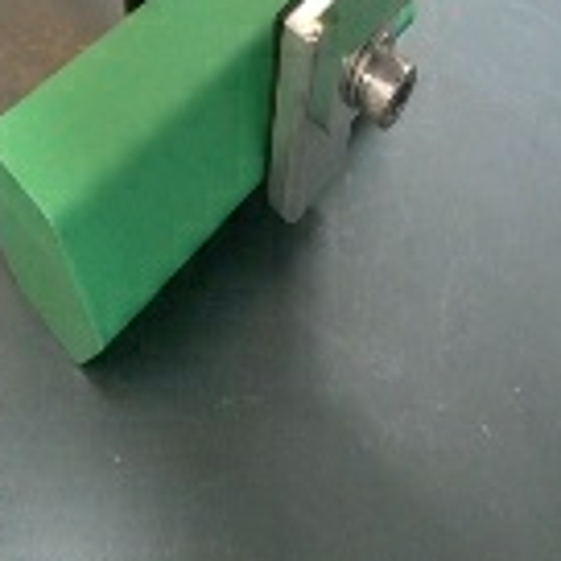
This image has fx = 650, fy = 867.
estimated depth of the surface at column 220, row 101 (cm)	13.1
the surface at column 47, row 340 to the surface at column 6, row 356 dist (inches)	0.3
